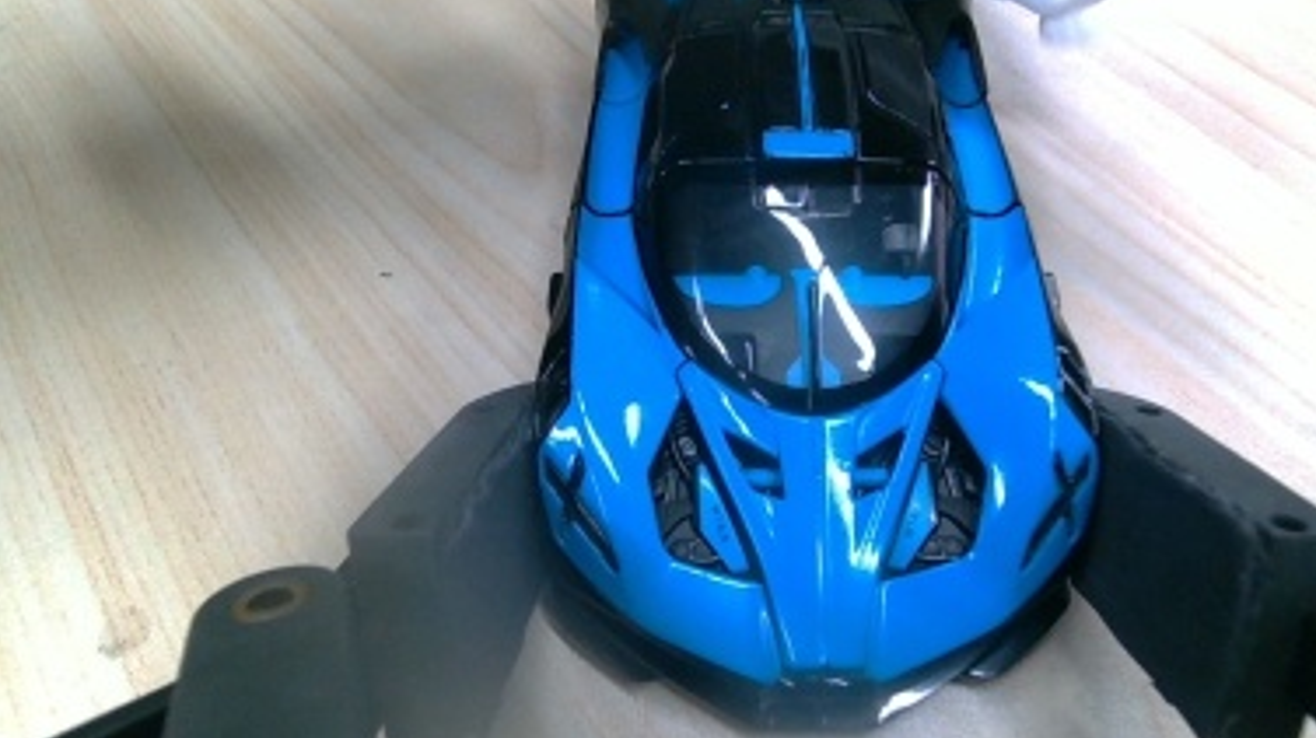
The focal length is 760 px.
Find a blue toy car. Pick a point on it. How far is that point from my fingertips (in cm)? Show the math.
Where the fingertips would meet: at (797, 431), depth ≈ 11.2 cm
Blue toy car: at (817, 466), depth ≈ 7.6 cm
Ahead = object depth - fingertip depth = 7.6 - 11.2 = -3.6 cm
Right of the fingertips ≈ -0.1 cm
Down from the fingertips ≈ 0.1 cm
Straight-line distance = √(ahead² + right² + down²) = √((-3.6)² + (-0.1)² + 0.1²) = 3.6 cm
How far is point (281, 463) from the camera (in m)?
0.11
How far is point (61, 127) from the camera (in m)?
0.15
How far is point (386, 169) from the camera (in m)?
0.14
